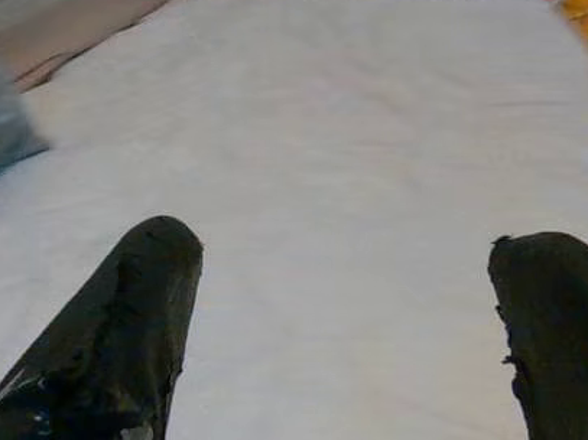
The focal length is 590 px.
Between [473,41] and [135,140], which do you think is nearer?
[135,140]

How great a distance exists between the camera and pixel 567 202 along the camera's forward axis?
18.75 inches

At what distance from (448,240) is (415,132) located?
18.8cm

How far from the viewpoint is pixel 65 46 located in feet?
2.753

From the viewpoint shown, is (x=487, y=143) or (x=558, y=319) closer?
(x=558, y=319)

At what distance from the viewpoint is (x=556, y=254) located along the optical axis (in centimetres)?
8.7

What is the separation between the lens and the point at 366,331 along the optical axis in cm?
36.6

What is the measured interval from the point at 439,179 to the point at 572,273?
1.467 ft

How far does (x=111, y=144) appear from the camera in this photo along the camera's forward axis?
0.600 meters

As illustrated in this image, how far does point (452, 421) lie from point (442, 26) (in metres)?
0.723

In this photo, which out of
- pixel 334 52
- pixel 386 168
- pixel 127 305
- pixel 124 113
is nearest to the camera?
pixel 127 305

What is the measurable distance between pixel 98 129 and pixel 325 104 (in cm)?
25.0

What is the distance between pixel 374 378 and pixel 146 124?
0.414 metres

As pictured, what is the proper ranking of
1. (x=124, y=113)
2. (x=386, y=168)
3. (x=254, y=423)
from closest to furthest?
1. (x=254, y=423)
2. (x=386, y=168)
3. (x=124, y=113)

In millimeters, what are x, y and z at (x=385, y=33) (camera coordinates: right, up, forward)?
(136, 279, 873)

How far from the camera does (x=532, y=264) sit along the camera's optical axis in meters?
0.091

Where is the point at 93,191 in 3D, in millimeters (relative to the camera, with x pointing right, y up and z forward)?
(-178, 26, 525)

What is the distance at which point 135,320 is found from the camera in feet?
0.239

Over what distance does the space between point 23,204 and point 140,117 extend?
18.9 centimetres

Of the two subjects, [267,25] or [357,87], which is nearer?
[357,87]

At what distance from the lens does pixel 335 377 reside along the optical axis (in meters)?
0.337

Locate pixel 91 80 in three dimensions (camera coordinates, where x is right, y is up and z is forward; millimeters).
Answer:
(-263, 182, 765)

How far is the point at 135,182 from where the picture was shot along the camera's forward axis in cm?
53.4
